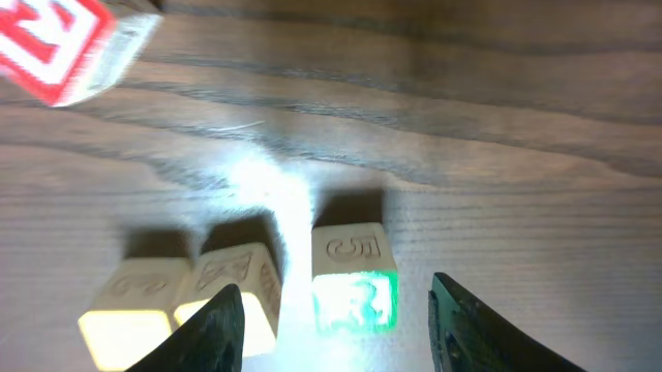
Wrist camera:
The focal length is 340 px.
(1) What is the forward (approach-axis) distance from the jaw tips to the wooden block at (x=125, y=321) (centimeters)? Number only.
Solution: 1.7
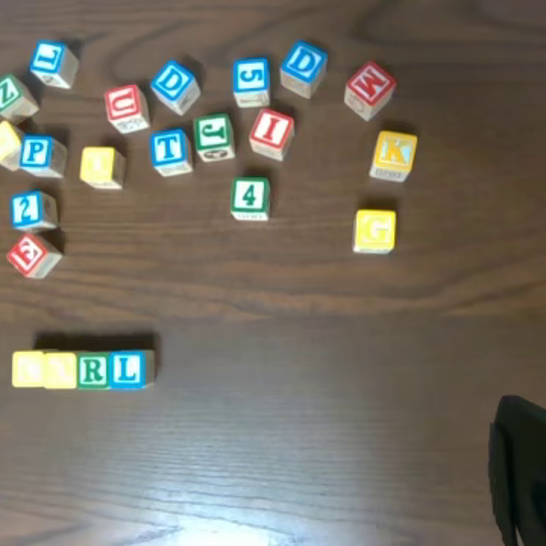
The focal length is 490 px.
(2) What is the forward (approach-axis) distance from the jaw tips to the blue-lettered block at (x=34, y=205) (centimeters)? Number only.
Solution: 35.6
